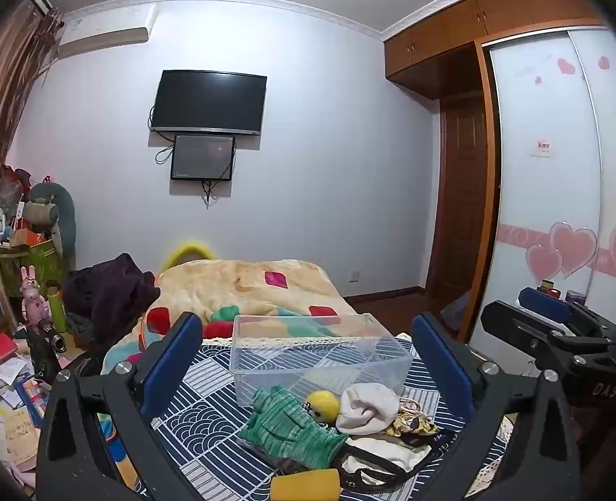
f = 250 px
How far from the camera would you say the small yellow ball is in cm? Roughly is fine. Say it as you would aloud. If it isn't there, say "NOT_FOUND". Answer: Twenty-seven centimetres
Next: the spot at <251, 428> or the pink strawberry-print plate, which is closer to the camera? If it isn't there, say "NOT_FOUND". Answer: NOT_FOUND
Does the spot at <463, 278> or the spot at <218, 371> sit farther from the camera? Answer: The spot at <463, 278>
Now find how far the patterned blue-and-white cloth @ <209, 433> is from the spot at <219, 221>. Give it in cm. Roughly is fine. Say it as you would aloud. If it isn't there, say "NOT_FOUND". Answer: One hundred forty-eight centimetres
